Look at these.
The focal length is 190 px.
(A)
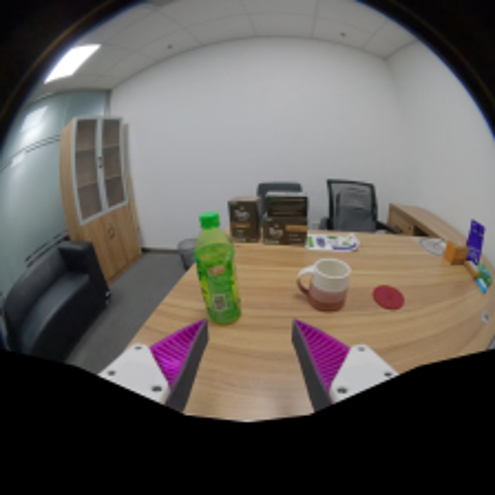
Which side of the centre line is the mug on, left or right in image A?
Right
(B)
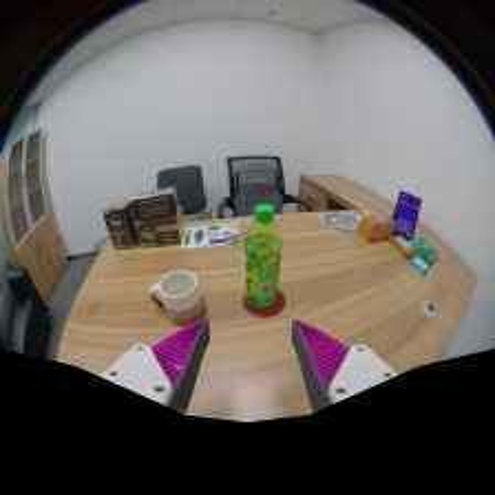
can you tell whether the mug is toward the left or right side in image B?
Left
